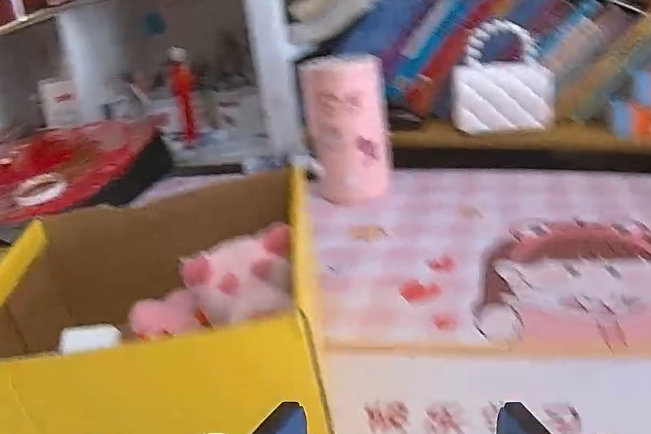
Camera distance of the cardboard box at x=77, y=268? Measured from the camera, the cardboard box at x=77, y=268 is 45.9 centimeters away.
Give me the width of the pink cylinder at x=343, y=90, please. In reality, the pink cylinder at x=343, y=90 is 8.9 centimeters wide.
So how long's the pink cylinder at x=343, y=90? Measured end to end, the pink cylinder at x=343, y=90 is approximately 17.1 centimeters.
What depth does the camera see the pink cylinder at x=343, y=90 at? The pink cylinder at x=343, y=90 sits 61.4 centimeters from the camera.
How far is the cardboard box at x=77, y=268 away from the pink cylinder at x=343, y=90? The distance of the cardboard box at x=77, y=268 from the pink cylinder at x=343, y=90 is about 33.8 centimeters.
